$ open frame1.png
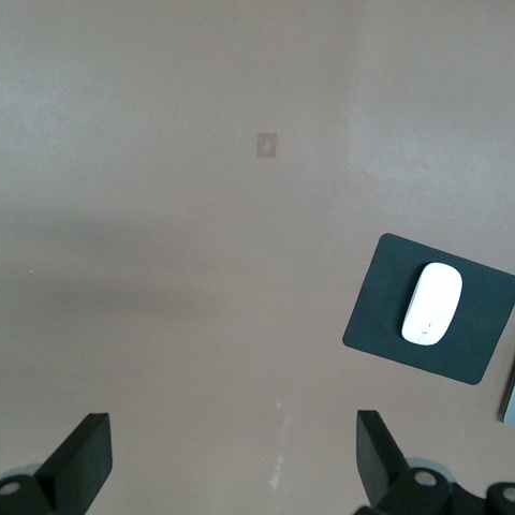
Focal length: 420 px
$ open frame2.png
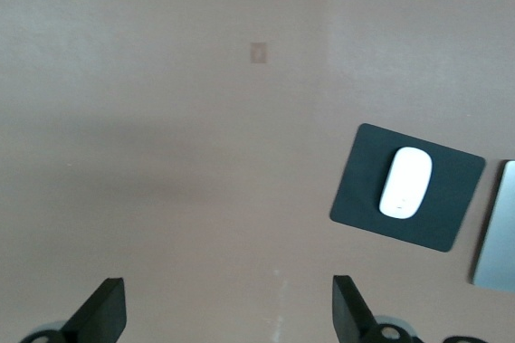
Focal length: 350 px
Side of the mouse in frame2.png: right.
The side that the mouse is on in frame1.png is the right.
